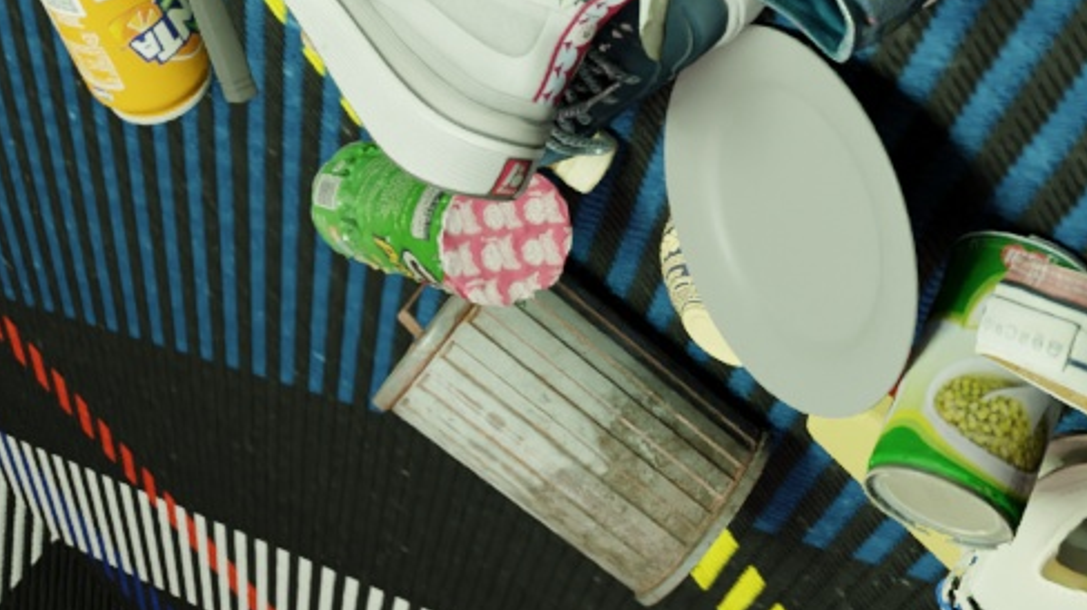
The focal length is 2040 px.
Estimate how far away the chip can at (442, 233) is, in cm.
111.1
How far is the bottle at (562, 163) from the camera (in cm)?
103.1
